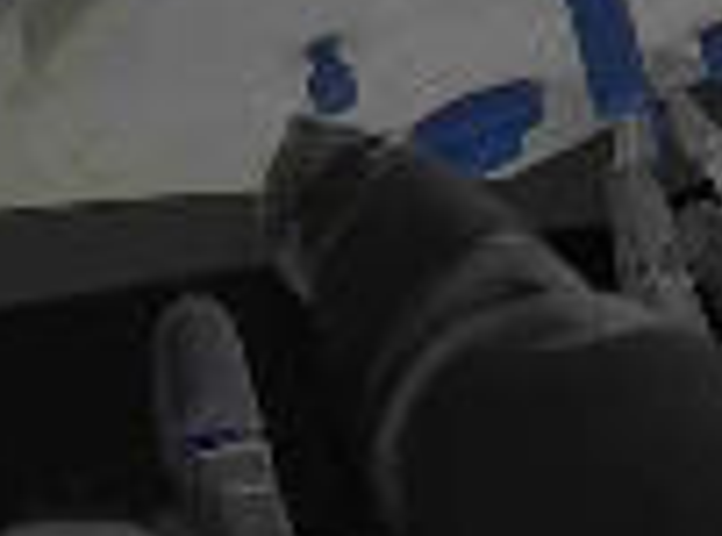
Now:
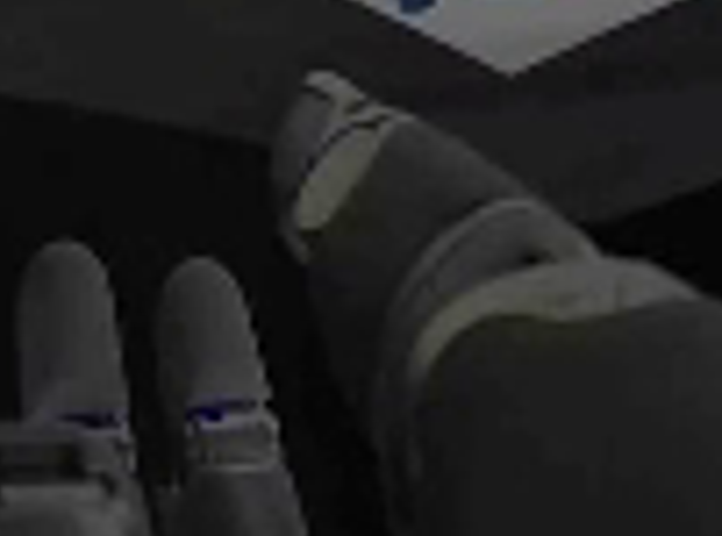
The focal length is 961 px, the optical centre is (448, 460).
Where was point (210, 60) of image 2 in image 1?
[239, 236]
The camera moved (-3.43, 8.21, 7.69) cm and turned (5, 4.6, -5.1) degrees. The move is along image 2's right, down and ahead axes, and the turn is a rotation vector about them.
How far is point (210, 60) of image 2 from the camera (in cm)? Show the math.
Same point in image 1: (239, 236)
Lens distortion: too large to triangulate
Depth ≈ 41.0 cm
